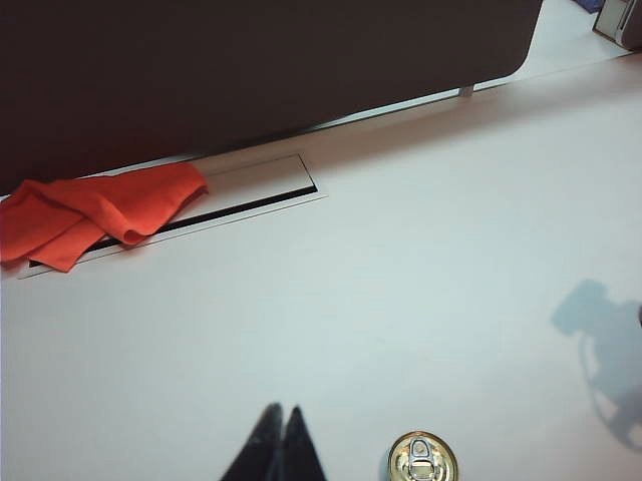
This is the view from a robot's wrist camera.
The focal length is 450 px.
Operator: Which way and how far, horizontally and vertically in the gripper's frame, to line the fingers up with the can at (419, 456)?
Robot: 2.8 in to the right, 8.4 in down
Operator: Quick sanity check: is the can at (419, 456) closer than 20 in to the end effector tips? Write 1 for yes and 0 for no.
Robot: 1
